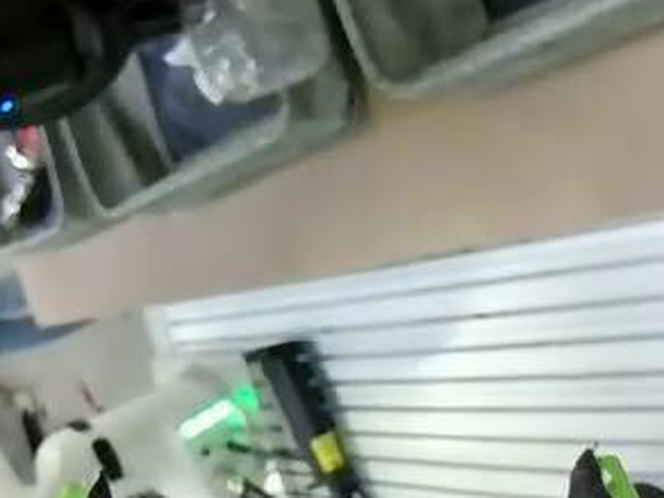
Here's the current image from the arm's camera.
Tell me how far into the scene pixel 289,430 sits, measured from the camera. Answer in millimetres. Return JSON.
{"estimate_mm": 980}
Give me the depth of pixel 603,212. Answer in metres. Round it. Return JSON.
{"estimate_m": 0.46}
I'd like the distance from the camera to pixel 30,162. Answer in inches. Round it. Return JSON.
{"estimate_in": 36}
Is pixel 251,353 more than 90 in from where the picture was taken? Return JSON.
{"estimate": false}
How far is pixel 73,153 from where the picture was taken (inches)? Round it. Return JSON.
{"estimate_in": 28}
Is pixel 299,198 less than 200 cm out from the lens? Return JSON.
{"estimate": true}
